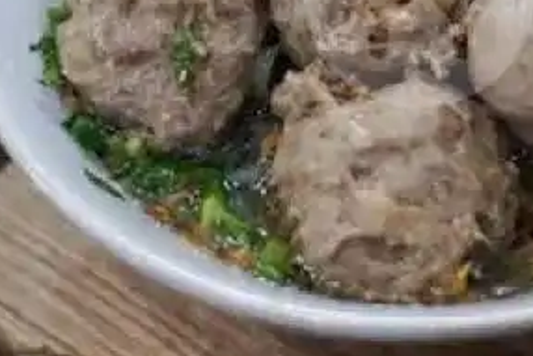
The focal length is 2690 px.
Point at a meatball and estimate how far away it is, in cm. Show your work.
Position in the image: (394, 191)
Edges: (280, 207), (513, 174)
Apparent size = sqrt((513 - 280)**2 + (207 - 174)**2) = 235 px
Physical size ~ 4.2 cm
Distance from the camera = focal length * physical size / apparent size = 2690 * 4.2 / 235 = 48.1 cm
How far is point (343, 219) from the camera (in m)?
0.48
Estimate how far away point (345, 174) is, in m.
0.48
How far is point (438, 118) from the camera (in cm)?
48.0
